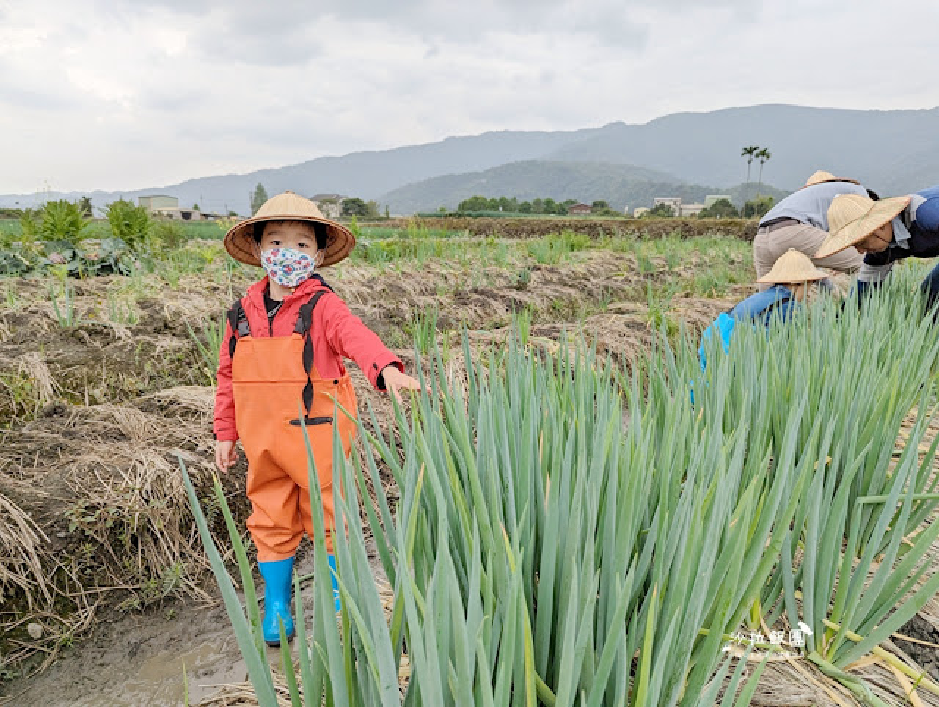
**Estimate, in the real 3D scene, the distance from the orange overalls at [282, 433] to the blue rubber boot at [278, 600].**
0.44 m

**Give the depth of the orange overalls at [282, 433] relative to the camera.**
1.83 m

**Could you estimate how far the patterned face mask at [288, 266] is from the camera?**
1.86 m

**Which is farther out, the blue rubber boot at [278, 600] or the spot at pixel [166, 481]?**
the spot at pixel [166, 481]

